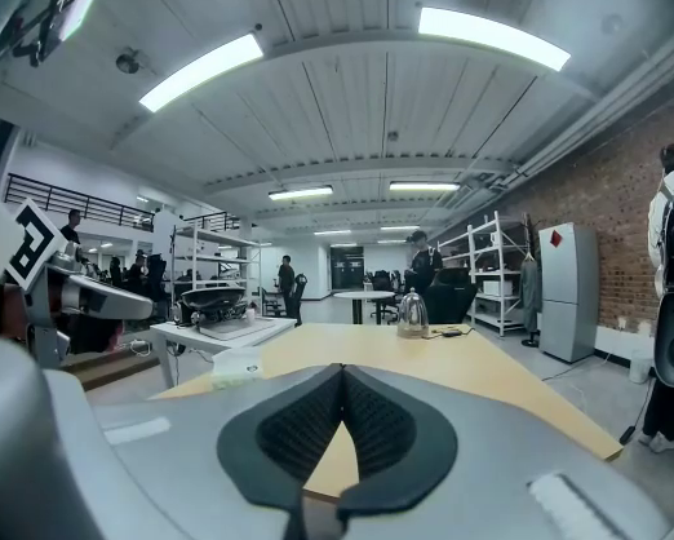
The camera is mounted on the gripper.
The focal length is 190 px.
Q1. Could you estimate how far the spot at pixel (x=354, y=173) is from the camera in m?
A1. 3.25 metres

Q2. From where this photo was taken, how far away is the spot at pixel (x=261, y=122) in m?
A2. 1.92 metres

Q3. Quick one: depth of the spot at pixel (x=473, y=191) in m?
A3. 3.10 metres

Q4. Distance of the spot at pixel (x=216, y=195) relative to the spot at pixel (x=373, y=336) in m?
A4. 4.28 metres

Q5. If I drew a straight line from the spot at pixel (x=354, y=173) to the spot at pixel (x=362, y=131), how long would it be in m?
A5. 1.07 metres

